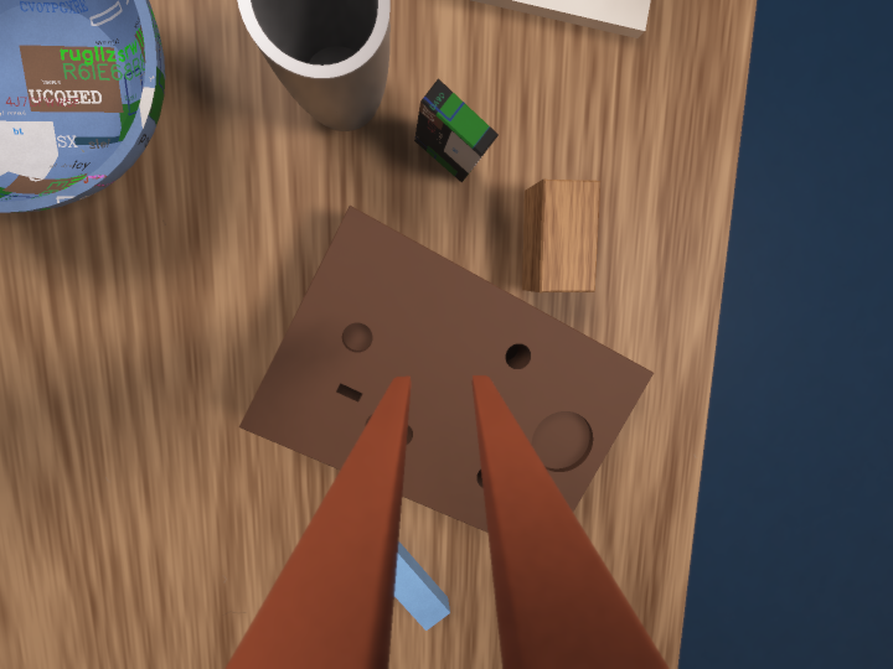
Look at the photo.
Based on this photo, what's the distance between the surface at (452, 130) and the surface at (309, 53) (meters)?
0.085m
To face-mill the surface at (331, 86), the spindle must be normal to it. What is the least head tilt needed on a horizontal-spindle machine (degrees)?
0 deg
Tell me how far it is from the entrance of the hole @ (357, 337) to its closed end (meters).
0.005m
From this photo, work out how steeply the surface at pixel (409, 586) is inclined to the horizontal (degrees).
0 deg
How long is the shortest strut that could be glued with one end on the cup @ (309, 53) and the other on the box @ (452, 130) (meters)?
0.018m
